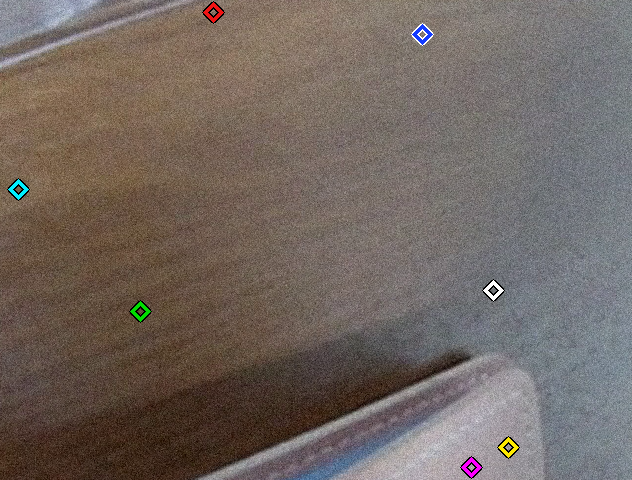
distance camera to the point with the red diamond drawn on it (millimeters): 99
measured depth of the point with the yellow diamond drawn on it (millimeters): 110
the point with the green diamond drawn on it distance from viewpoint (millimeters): 91
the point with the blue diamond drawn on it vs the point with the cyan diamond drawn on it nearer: point with the cyan diamond drawn on it
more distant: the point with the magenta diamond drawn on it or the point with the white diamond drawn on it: point with the white diamond drawn on it
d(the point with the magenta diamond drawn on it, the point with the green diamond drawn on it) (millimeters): 47
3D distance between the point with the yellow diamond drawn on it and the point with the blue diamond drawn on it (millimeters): 61
